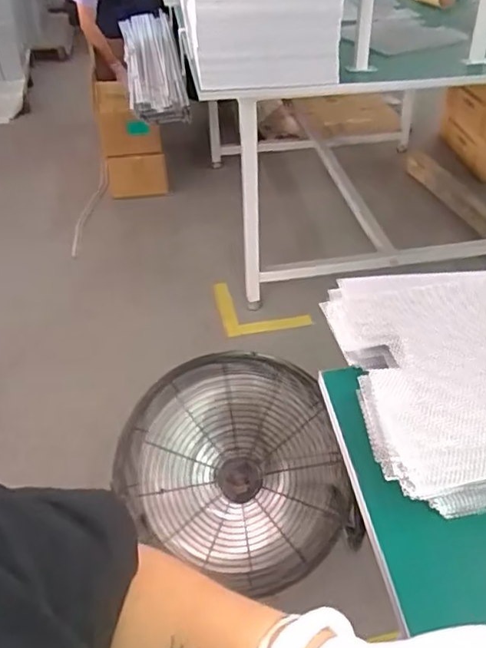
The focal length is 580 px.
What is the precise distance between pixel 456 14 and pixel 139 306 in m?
1.414

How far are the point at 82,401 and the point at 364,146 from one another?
5.624 feet

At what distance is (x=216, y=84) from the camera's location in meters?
1.385

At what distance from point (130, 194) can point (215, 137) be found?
0.441 metres

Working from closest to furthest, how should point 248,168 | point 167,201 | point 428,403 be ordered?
point 428,403, point 248,168, point 167,201

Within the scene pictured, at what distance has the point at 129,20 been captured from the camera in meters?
2.572

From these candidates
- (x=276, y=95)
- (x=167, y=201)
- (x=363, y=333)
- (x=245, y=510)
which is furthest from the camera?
(x=167, y=201)

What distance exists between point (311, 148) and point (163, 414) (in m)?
1.772

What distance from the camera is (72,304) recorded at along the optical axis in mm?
2077

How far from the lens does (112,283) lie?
2079 mm

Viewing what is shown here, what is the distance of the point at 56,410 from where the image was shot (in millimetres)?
1987

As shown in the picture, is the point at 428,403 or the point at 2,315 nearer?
the point at 428,403

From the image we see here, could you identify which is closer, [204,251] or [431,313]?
[431,313]

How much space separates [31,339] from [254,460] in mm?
1237

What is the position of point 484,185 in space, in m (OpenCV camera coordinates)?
(1.100, -0.634, 2.582)

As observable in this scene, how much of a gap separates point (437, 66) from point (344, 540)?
1.198 m

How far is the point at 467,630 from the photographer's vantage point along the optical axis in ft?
0.898

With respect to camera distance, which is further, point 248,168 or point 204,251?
point 204,251

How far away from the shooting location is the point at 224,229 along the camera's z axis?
2000mm

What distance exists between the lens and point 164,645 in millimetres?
354

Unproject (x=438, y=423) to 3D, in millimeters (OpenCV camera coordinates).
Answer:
(170, 86, 505)

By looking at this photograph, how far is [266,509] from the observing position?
1.074 m

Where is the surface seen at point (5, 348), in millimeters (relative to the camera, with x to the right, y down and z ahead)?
(-810, 82, 2056)
